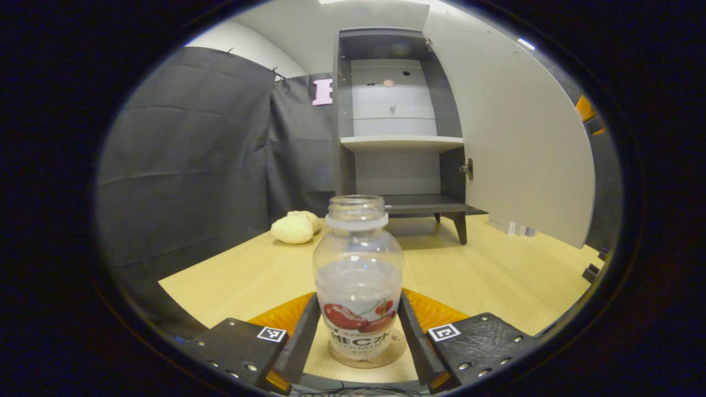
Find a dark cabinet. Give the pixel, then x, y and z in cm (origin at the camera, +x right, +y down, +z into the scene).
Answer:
(399, 118), at (20.2, -40.2, 66.7)

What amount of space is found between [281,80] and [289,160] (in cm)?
86.6

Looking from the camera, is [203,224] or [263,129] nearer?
[203,224]

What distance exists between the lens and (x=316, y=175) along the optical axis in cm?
105.4

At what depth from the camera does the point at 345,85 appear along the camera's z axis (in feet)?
1.68

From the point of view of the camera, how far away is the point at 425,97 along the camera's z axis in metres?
0.63

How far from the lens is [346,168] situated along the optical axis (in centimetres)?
53.5

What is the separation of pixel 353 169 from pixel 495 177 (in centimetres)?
48.8

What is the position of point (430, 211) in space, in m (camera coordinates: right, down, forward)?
(0.211, 0.032, 0.443)

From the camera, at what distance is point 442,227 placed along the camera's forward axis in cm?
65.9

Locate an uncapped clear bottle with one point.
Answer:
[358, 275]

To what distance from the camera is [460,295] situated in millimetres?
245

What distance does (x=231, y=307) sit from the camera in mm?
215

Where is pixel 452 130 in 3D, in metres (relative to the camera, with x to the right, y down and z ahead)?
(0.339, -0.270, 0.487)

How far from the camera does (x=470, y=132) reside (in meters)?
0.35

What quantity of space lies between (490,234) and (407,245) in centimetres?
34.5

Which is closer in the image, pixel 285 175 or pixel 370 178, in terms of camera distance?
pixel 370 178

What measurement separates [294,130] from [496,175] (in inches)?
44.00

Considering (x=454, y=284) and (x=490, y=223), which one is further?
(x=490, y=223)

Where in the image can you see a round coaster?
[394,355]
